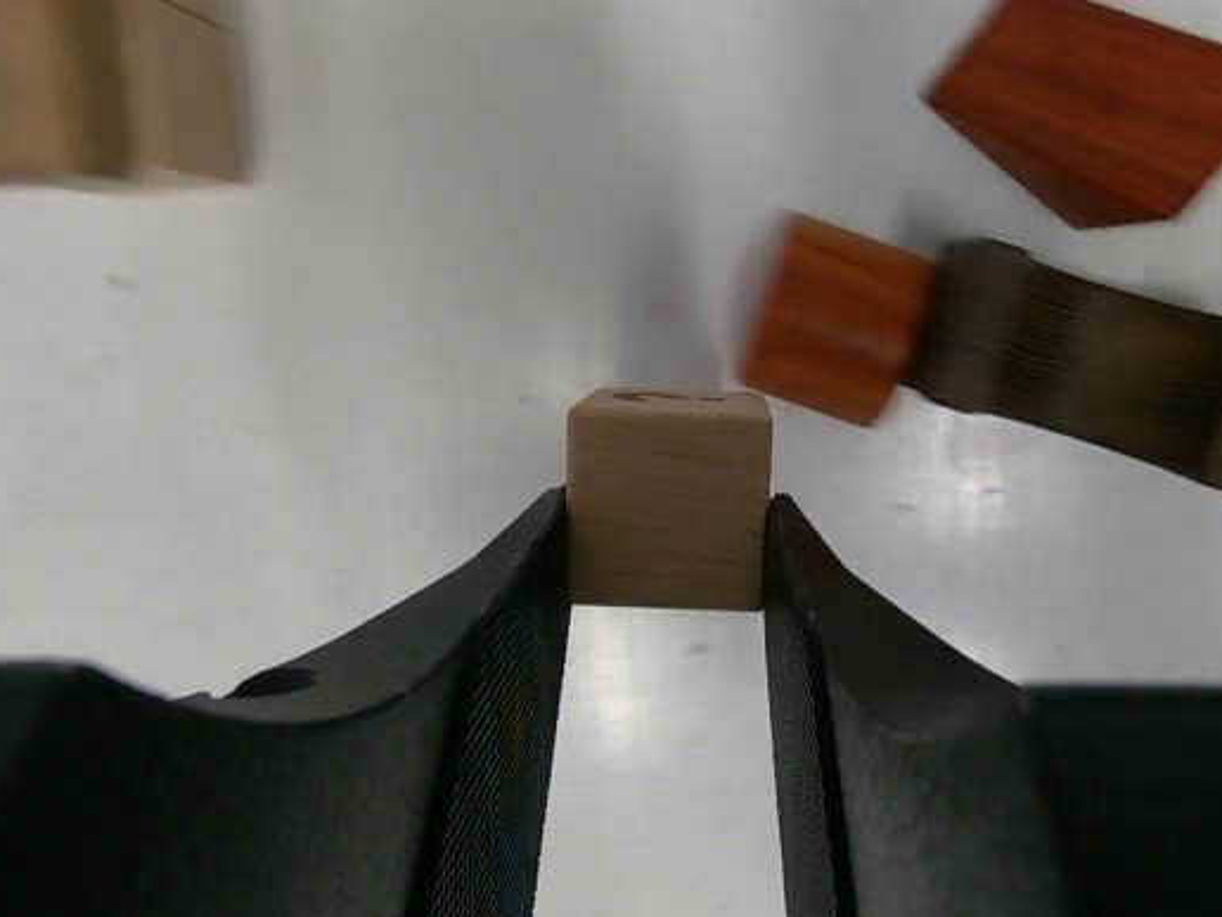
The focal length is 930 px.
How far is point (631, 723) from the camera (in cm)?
20.1
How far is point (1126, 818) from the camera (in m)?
0.03
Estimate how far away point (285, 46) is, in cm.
18.2
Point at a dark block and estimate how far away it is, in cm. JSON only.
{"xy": [1111, 394], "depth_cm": 16.9}
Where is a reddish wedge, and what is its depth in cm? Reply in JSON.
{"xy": [1107, 98], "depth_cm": 15.7}
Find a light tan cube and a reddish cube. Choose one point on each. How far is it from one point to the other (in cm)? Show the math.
Light tan cube: at (669, 475), depth ~ 13.1 cm
Reddish cube: at (839, 318), depth ~ 17.0 cm
Difference in the image plane ~ 3.9 cm
Depth difference = 17.0 - 13.1 = 3.9 cm
Straight-line distance = sqrt(difference in the image plane**2 + depth difference**2) = sqrt(3.9**2 + 3.9**2) = 5.5 cm
